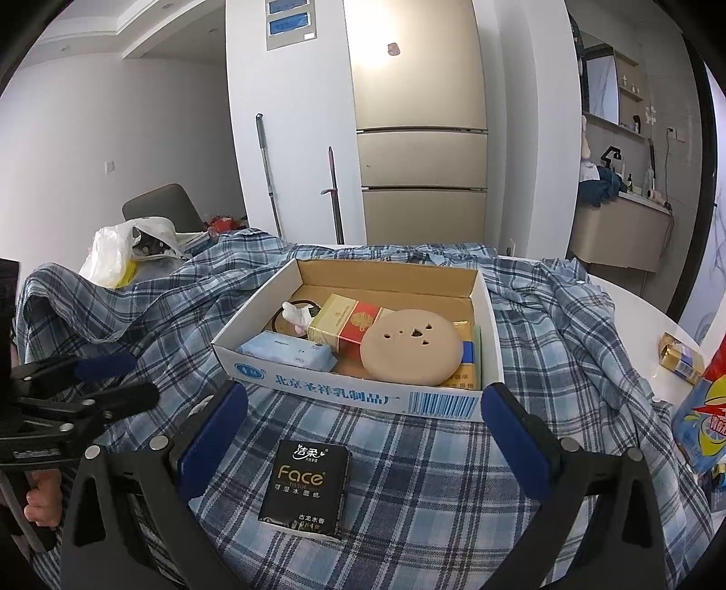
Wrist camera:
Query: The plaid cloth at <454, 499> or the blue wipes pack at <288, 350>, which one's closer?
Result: the plaid cloth
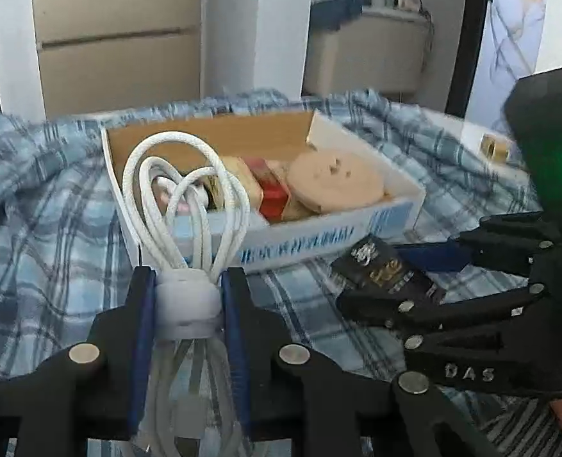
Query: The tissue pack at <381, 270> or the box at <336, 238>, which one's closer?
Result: the tissue pack
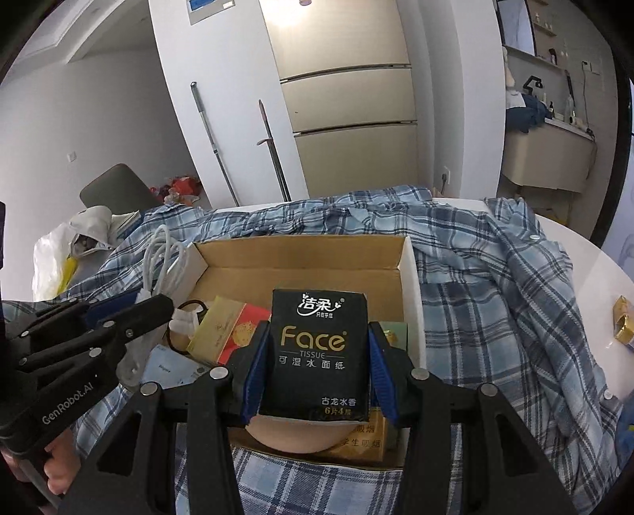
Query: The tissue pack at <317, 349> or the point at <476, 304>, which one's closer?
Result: the tissue pack at <317, 349>
